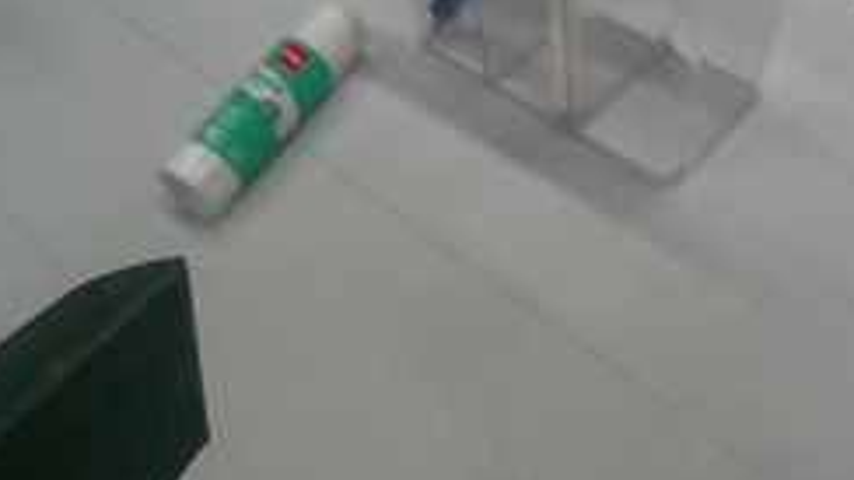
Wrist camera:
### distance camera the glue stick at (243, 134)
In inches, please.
approx. 10.5 in

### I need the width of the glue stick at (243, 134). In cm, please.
approx. 2.3 cm

